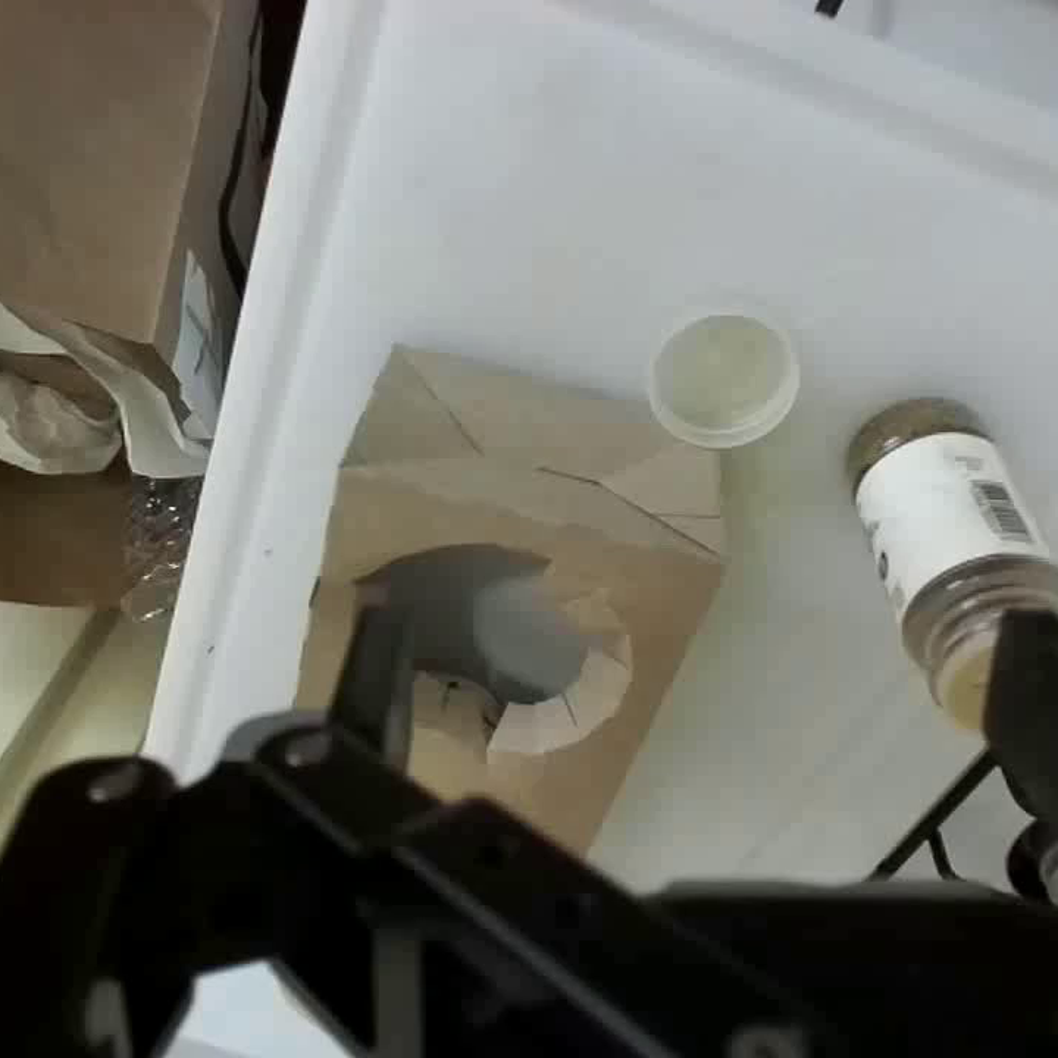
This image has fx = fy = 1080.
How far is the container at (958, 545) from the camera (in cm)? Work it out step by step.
Actual size ≈ 4.7 cm
Opposite edges: (889, 594), (1028, 512)
Size in pixels = √((1028 - 889)² + (594 - 512)²) = 161 px
Distance from the camera = focal length × actual size / size in pixels = 1080 × 4.7 / 161 = 31.5 cm
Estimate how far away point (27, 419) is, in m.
0.65
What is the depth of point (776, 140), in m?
0.32
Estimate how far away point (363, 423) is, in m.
0.32
